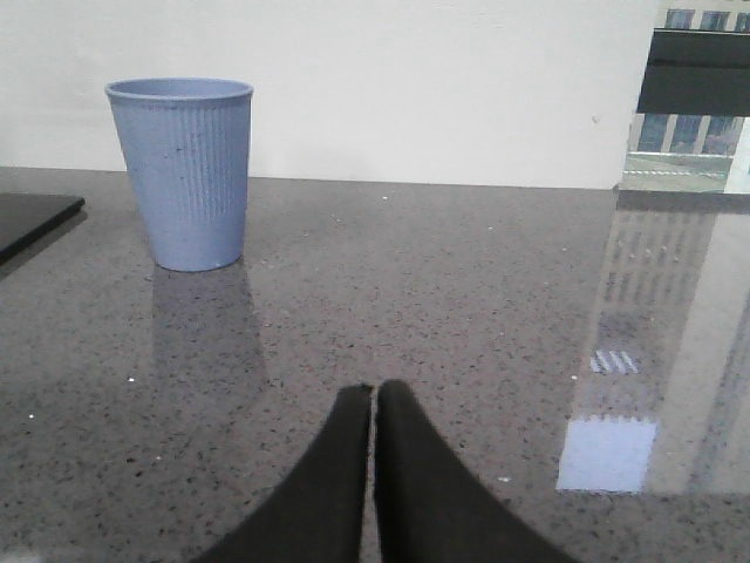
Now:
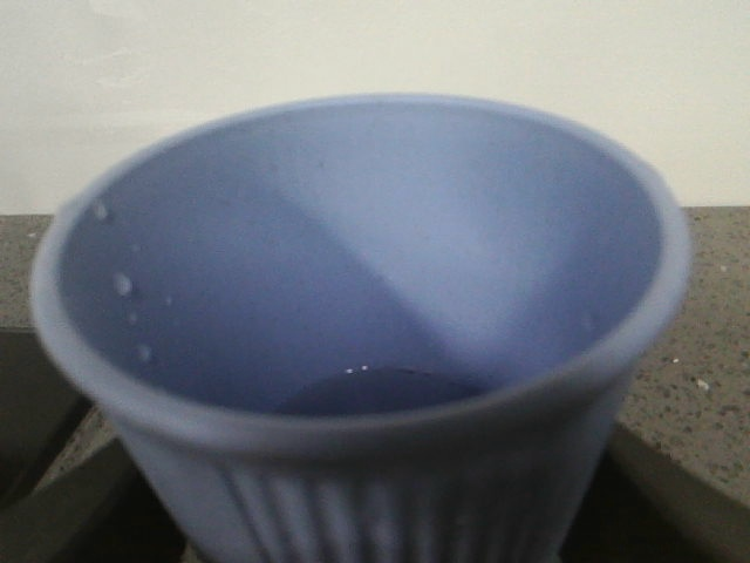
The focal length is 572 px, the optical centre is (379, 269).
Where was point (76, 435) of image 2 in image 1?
[58, 231]
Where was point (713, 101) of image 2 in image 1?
[386, 132]
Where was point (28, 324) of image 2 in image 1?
[22, 201]
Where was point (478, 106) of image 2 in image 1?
[229, 83]
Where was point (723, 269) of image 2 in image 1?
[378, 201]
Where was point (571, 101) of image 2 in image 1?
[322, 126]
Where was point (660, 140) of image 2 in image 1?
[366, 149]
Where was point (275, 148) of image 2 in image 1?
[166, 88]
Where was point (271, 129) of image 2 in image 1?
[165, 82]
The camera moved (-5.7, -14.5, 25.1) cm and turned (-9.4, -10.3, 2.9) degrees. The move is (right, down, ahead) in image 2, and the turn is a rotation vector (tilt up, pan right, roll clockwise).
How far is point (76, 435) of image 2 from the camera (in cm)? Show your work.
In image 1: (58, 231)
Lens distortion: small
Without the rotation = (58, 231) rotated by (9.4, 10.3, -2.9) degrees = (173, 155)
Shift in y = 155 - 435 = -280 px
Pixels from centre = 155 - 269 = -114 px
Depth = (focal length * move down - pixels from centre * move ahead) / shift = (572 * (-14.5) - (-114) * 25.1) / (-280) = (-8294 - (-2861.4)) / (-280) = -5432.6 / (-280) = 19.4 cm
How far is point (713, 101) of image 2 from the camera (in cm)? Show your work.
In image 1: (386, 132)
Lens distortion: small
Without the rotation = (386, 132) rotated by (9.4, 10.3, -2.9) degrees = (484, 21)
Shift in x = 484 - 713 = -229 px
Pixels from centre = 484 - 379 = 105 px
Depth = (focal length * move right - pixels from centre * move ahead) / shift = (572 * (-5.7) - 105 * 25.1) / (-229) = (-3260.4 - 2635.5) / (-229) = -5895.9 / (-229) = 25.7 cm
